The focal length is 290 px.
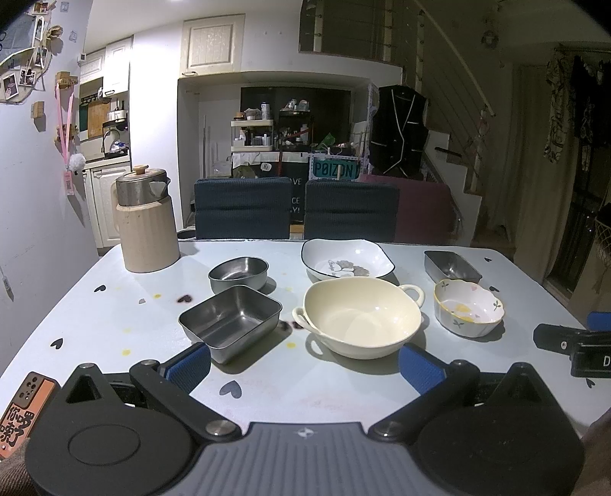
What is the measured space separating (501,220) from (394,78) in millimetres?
1836

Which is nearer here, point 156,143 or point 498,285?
point 498,285

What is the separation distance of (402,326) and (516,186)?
114.01 inches

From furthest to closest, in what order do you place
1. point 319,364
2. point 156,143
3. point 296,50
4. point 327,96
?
point 327,96 > point 156,143 > point 296,50 > point 319,364

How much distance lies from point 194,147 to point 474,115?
95.64 inches

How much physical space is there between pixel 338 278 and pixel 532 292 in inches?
21.36

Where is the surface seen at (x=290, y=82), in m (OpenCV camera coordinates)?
(-0.128, -1.615, 1.914)

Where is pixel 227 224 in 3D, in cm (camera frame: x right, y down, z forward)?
(-31.0, -22.1, 108.2)

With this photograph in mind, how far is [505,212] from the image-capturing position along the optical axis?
2.42 metres

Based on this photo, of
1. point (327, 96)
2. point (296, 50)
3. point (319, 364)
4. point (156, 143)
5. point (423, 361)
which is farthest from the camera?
point (327, 96)

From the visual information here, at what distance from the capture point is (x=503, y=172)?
2.16 m

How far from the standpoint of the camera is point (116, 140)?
1845 millimetres

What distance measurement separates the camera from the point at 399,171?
2005 mm

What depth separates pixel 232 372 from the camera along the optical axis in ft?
1.18

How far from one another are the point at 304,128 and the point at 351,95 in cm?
53.6

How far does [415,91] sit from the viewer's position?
5.552 feet

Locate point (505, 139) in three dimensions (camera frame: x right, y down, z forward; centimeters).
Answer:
(189.7, -134.9, 196.9)

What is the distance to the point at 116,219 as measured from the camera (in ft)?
1.72

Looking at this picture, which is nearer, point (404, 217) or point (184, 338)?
point (184, 338)

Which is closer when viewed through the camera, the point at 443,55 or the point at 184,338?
the point at 184,338

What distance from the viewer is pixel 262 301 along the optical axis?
1.478 feet

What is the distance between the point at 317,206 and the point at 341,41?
1.60 metres

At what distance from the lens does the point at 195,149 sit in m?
2.15
